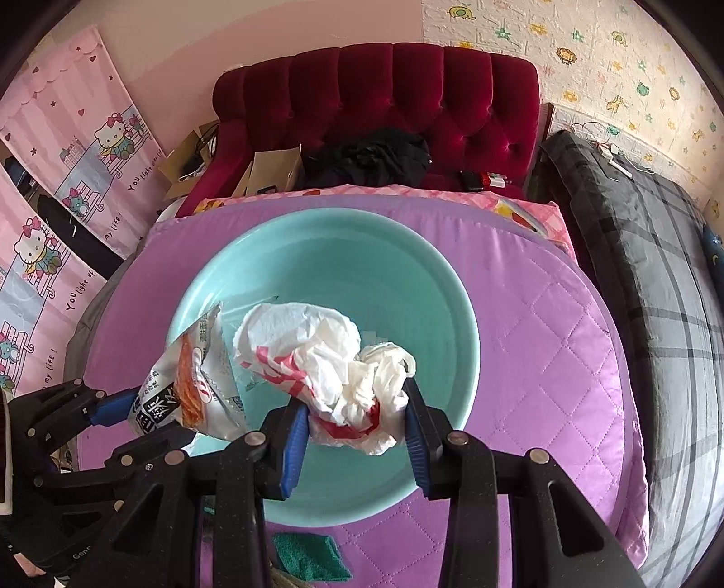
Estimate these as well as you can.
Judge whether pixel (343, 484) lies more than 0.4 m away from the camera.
no
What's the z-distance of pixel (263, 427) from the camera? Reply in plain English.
In this image, the depth of pixel (263, 427) is roughly 0.085 m.
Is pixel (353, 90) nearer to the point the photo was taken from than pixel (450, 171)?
yes
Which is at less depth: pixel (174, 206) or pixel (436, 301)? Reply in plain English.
Out of pixel (174, 206) and pixel (436, 301), closest to the camera is pixel (436, 301).
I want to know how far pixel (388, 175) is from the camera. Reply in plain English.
In this image, the depth of pixel (388, 175) is roughly 0.759 m.
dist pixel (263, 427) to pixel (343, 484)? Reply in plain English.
In the real scene, pixel (263, 427) and pixel (343, 484) are separated by 0.131 m, point to point.
